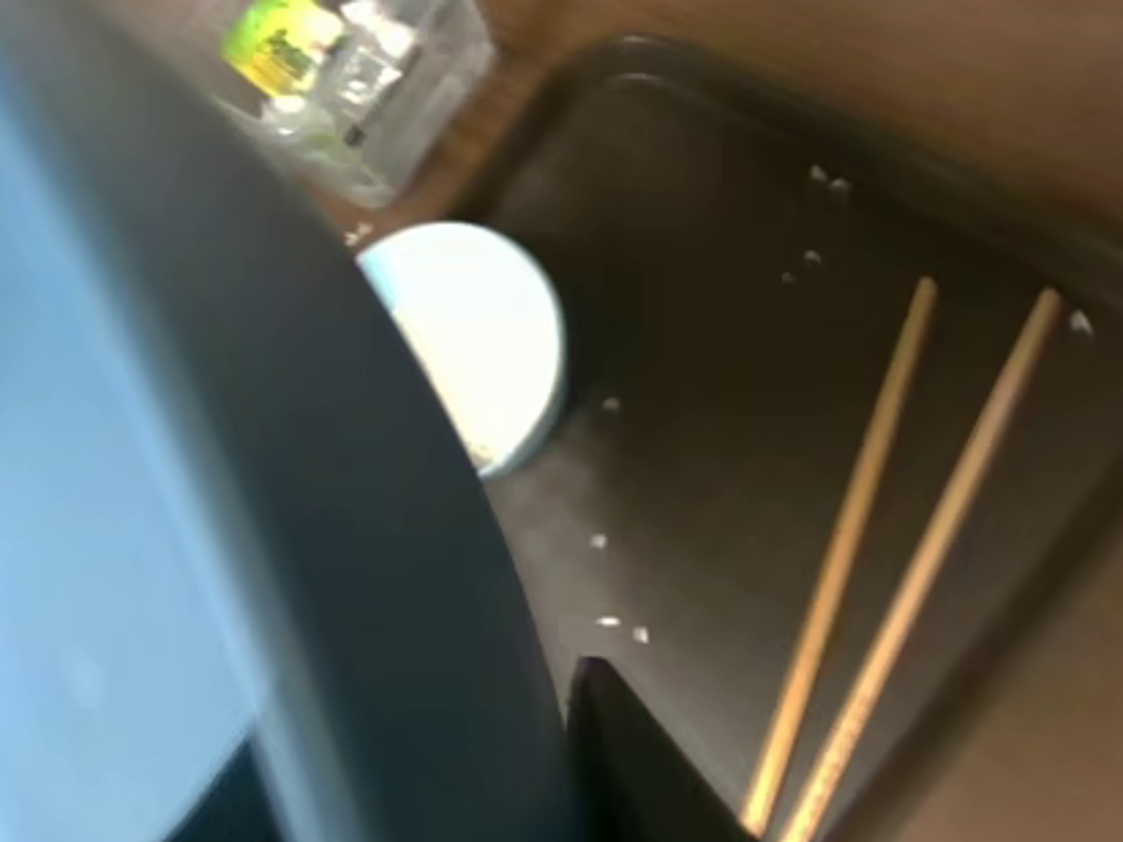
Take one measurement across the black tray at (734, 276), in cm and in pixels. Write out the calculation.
Real size ≈ 29.9 cm
Edges: (473, 188), (1045, 615)
Size in the image = √((1045 - 473)² + (615 - 188)²) = 714 px
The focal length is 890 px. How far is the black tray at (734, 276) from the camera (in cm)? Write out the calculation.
Depth = focal length · real size / size in the image = 890 · 29.9 / 714 = 37.3 cm
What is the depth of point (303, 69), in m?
0.468
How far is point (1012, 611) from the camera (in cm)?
31.3
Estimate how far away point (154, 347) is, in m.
0.063
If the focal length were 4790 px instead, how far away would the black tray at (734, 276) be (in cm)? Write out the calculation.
Depth = focal length · real size / size in the image = 4790 · 29.9 / 714 = 200.6 cm
